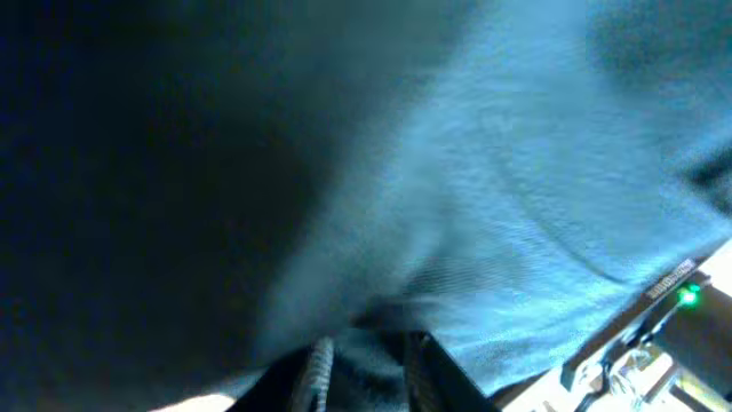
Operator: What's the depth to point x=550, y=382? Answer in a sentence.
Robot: Point x=550, y=382 sits 272 mm from the camera.
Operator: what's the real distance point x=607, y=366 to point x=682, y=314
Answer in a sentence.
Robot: The actual distance between point x=607, y=366 and point x=682, y=314 is close to 69 mm.
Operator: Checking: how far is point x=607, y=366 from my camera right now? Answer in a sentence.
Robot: The distance between the lens and point x=607, y=366 is 288 mm.
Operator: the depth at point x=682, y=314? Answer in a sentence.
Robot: The distance between the lens and point x=682, y=314 is 252 mm.
